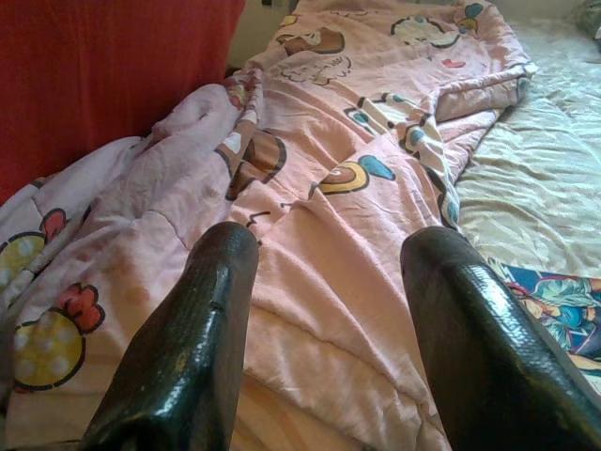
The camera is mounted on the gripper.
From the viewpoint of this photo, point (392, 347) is thirty-two centimetres away.
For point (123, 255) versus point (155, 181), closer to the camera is point (123, 255).
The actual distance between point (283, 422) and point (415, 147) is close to thirty-eight centimetres.
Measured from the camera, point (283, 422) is thirty-one centimetres away.
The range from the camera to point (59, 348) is thirty-two centimetres.
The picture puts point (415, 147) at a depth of fifty-two centimetres.
